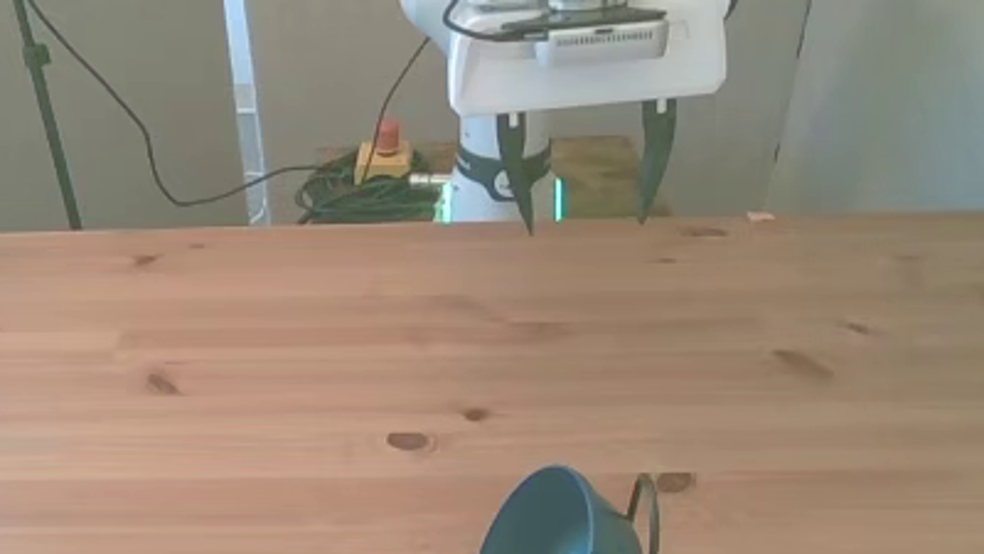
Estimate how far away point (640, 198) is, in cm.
74.1
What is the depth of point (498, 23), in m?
0.667
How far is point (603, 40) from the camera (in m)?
0.682
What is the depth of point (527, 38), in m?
0.683
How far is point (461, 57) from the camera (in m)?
0.682
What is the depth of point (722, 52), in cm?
68.1
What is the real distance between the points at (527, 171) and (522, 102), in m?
0.056
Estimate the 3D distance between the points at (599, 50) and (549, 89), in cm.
4.3
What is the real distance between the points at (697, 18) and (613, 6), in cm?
6.2
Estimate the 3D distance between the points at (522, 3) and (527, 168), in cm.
12.7
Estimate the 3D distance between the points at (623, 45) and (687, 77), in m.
0.052
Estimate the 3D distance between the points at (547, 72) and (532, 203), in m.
0.102
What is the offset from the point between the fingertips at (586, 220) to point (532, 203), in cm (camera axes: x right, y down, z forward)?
-4.6, -1.2, -1.7
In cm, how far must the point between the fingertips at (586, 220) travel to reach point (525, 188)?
6.1
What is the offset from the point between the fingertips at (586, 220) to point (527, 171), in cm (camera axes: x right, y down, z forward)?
-5.1, -3.5, -2.8
